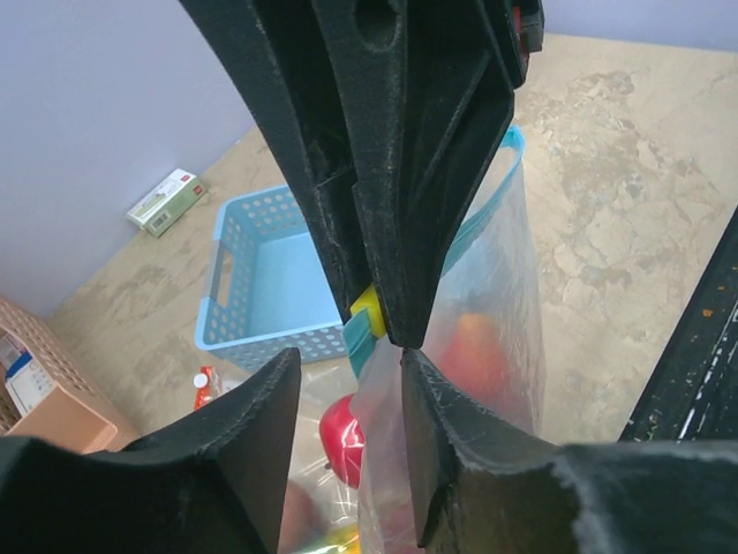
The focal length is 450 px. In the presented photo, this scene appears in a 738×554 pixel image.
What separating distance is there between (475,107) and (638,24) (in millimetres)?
728

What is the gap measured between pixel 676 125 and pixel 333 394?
516mm

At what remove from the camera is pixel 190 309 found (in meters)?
0.585

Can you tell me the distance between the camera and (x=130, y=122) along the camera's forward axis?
65.2 cm

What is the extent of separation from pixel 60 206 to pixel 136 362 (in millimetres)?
263

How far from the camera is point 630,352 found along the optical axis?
1.334 feet

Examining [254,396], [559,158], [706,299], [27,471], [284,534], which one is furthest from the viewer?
[559,158]

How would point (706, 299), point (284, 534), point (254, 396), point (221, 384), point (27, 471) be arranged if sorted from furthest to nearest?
point (221, 384) → point (706, 299) → point (284, 534) → point (254, 396) → point (27, 471)

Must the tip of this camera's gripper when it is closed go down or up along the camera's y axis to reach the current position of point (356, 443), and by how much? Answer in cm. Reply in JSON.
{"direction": "down", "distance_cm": 10.3}

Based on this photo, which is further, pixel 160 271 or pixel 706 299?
pixel 160 271

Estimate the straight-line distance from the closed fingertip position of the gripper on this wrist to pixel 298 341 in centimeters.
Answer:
30.2

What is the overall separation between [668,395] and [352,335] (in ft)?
1.251

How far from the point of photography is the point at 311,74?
0.098 meters

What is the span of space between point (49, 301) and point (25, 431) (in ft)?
0.927

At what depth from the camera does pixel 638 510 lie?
0.099 ft

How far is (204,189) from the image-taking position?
0.716 m

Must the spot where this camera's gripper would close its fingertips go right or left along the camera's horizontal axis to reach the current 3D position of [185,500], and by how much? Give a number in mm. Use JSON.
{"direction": "left", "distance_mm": 17}

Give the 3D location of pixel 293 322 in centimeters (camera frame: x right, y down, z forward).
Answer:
(-9.5, 4.9, 52.6)

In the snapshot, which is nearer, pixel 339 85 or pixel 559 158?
pixel 339 85

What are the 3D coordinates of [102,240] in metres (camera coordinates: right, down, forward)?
(-0.420, -0.062, 0.684)

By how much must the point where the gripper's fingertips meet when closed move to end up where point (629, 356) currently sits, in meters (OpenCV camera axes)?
(0.240, 0.044, 0.257)

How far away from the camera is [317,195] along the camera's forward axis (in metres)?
0.106

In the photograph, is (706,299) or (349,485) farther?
(706,299)

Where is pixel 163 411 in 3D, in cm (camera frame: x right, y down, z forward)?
(-24.1, 14.8, 50.6)

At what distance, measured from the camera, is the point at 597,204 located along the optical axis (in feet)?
1.658

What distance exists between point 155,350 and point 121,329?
0.251 feet

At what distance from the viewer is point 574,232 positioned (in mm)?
493
